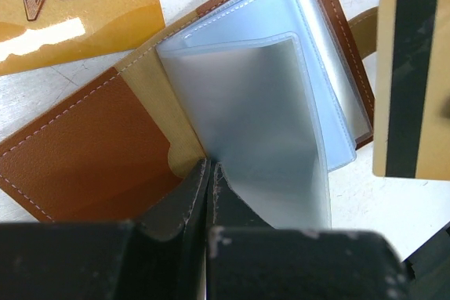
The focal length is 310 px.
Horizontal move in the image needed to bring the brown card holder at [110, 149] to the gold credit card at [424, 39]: right.
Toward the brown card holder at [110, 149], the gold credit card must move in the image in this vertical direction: down.
